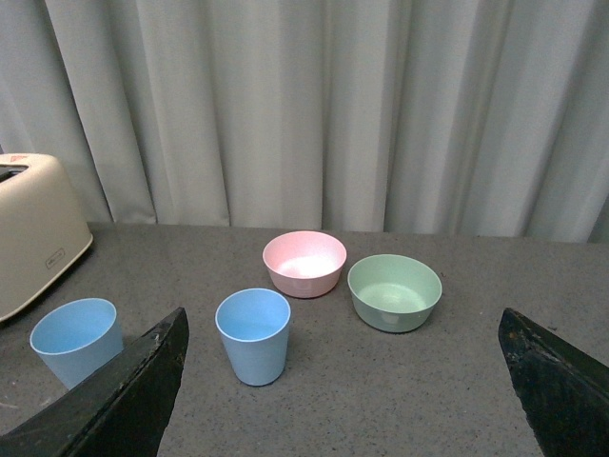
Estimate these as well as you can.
- the blue cup near 252,318 left or right of hand: left
- Image vertical correction to aim the jaws at the blue cup near 252,318: down
- approach-axis distance from the jaw tips to the blue cup near 252,318: 25.4 cm
